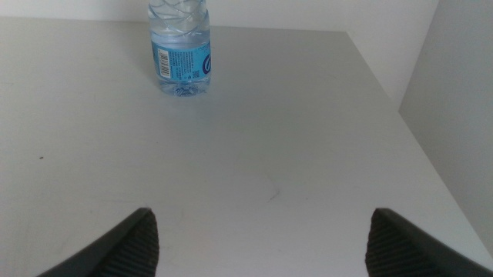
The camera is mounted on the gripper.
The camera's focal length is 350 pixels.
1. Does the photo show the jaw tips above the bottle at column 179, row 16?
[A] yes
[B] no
B
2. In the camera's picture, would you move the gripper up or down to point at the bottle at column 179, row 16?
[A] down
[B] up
B
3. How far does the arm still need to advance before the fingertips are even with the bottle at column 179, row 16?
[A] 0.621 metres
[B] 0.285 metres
B
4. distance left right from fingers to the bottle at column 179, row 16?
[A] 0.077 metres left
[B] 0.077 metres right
A
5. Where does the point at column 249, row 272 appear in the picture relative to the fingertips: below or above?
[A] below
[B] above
A
